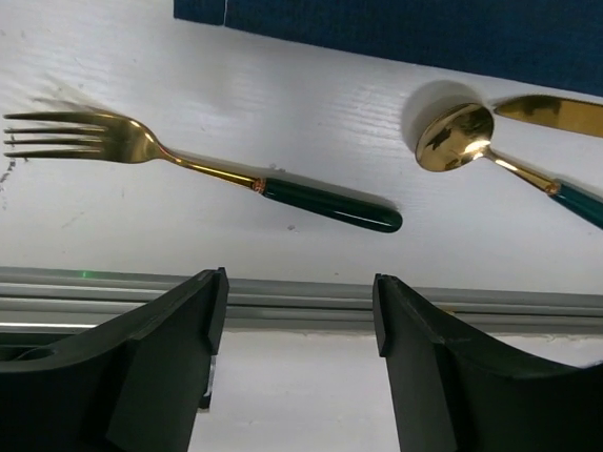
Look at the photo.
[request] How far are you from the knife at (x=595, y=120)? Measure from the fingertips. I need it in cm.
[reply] Roughly 18.1 centimeters
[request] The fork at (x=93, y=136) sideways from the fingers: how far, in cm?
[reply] Left 9.3 centimeters
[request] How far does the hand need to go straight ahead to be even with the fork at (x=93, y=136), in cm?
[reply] Roughly 6.7 centimeters
